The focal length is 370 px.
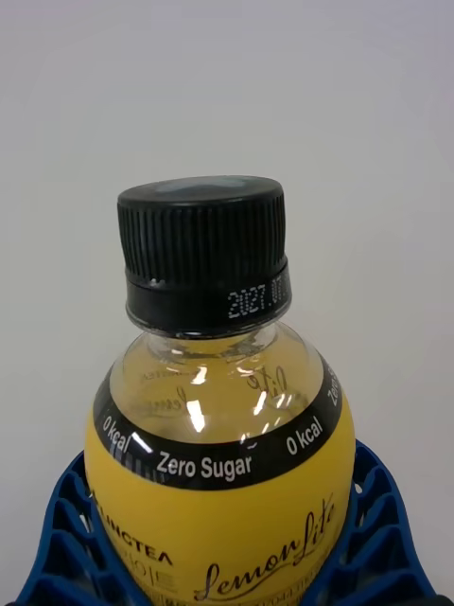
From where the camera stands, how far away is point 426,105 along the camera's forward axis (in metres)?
0.250

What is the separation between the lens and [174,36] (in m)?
0.258

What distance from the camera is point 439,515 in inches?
8.17

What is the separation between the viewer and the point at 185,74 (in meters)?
0.255

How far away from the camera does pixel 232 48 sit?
0.256m

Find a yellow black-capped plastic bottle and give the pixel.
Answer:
(217, 454)

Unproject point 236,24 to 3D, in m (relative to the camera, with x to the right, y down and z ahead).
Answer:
(0.008, -0.197, 0.258)

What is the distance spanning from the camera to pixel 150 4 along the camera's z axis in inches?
10.25

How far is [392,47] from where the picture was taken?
254 millimetres

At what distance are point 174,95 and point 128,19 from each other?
67 millimetres

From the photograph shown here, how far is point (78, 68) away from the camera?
0.256m

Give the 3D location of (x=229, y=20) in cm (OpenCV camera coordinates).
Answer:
(0.3, -20.0, 25.9)

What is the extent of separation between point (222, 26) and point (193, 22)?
0.021 metres

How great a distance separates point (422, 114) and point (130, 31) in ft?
0.689
